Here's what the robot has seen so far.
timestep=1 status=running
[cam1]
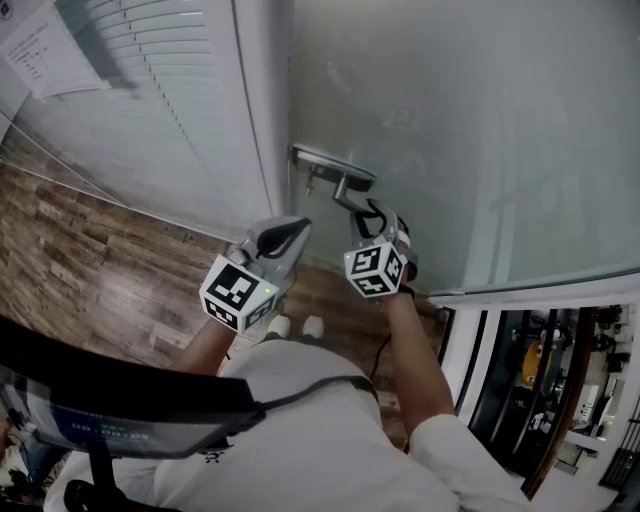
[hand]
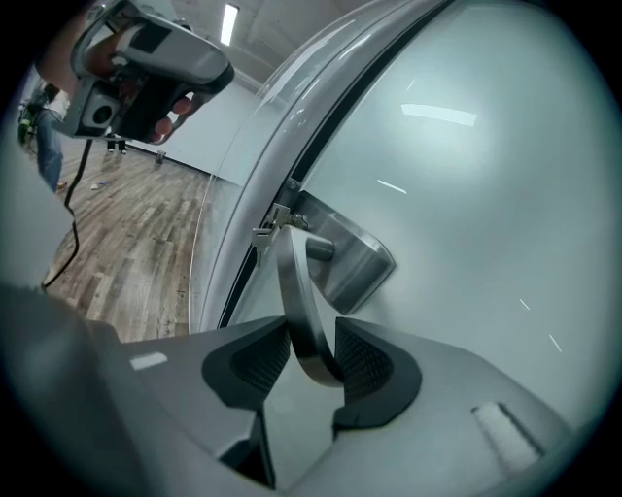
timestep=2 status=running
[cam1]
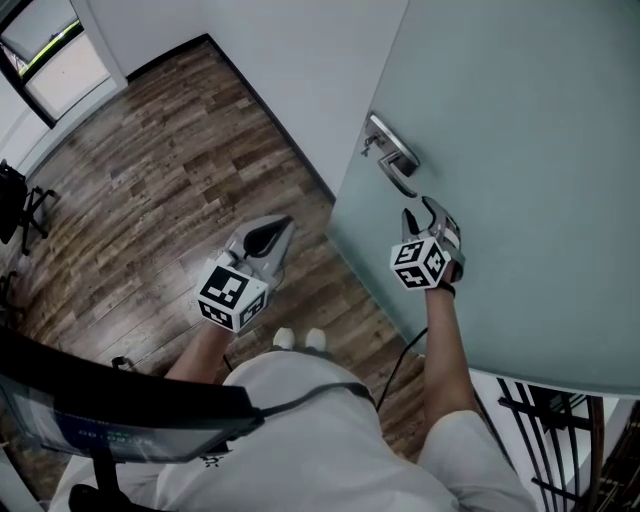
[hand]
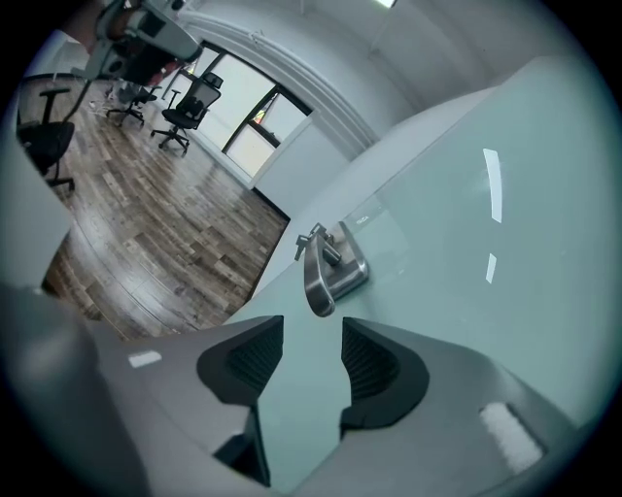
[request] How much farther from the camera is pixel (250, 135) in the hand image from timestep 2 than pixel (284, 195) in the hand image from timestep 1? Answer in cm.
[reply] 189.1
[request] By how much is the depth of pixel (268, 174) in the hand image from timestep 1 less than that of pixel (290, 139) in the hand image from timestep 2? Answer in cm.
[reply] 181.1
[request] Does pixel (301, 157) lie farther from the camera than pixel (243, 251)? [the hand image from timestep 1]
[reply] No.
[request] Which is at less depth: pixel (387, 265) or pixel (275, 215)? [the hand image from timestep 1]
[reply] pixel (387, 265)
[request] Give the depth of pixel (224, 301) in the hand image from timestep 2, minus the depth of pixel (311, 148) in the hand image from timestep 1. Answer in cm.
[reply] 81.0
